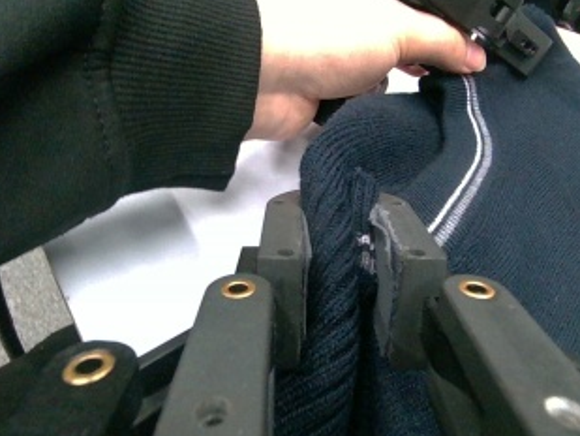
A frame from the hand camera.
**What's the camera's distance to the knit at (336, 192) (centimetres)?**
11.5

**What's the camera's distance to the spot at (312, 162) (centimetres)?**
12.7

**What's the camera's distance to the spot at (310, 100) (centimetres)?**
19.1

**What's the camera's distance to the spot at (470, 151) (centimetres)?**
19.5

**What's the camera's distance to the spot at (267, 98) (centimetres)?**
17.3

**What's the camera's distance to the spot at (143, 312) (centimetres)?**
17.1

